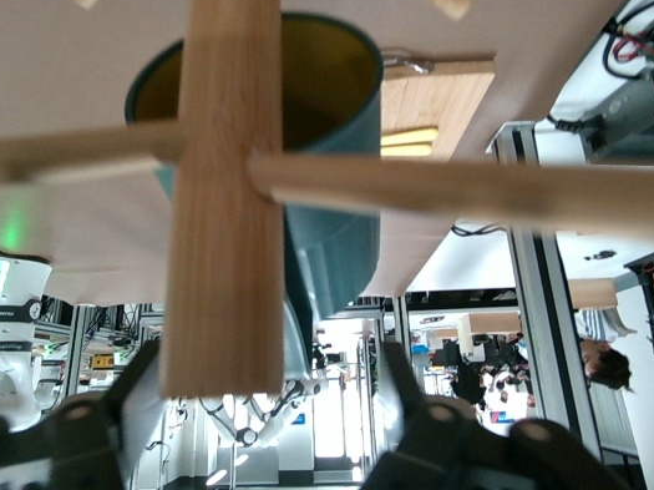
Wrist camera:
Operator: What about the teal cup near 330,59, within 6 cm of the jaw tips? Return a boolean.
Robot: false
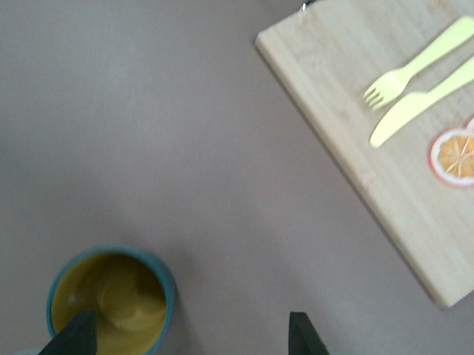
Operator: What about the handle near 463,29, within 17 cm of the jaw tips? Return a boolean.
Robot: false
